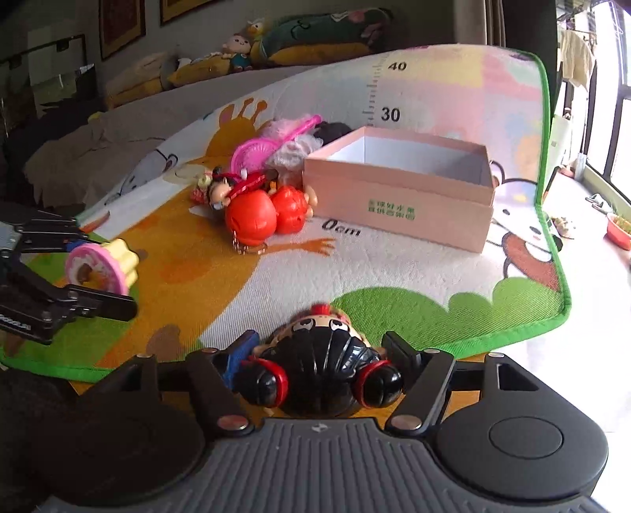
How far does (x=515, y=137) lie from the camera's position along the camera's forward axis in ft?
1.115

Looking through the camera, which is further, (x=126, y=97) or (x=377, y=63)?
(x=126, y=97)

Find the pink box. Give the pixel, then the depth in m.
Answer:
(398, 197), 0.268 m

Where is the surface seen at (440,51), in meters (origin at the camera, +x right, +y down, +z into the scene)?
(0.215, -0.385, 0.385)

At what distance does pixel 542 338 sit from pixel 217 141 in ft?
2.139

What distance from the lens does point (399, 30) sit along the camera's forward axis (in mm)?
873

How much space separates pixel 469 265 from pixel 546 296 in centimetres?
8.4

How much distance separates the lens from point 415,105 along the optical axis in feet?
1.296

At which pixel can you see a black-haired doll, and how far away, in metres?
[323,371], 0.096 metres

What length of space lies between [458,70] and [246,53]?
1232mm

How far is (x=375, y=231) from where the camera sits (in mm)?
299

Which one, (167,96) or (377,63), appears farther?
(167,96)

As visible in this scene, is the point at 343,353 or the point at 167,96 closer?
the point at 343,353

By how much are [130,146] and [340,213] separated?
1682 millimetres

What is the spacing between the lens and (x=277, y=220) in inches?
11.12

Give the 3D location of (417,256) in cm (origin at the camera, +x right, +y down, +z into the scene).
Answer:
(9.1, -1.0, 26.2)

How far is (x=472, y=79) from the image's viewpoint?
347 mm

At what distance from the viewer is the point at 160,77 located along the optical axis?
4.415ft

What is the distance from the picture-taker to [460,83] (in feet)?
1.168
